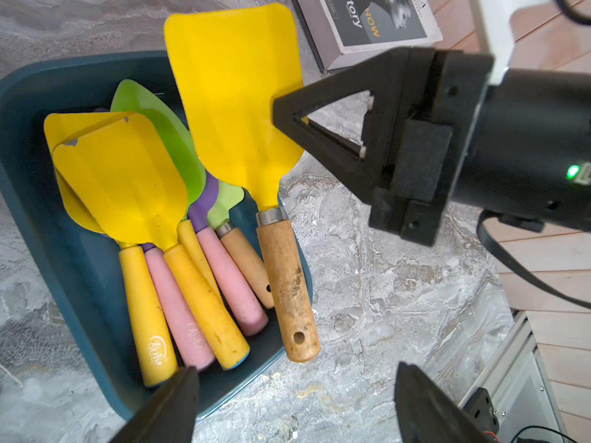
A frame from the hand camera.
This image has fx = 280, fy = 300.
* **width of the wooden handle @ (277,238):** 20 mm
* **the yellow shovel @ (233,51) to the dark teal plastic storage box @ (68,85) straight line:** 138 mm
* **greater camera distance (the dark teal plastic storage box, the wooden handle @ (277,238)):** the dark teal plastic storage box
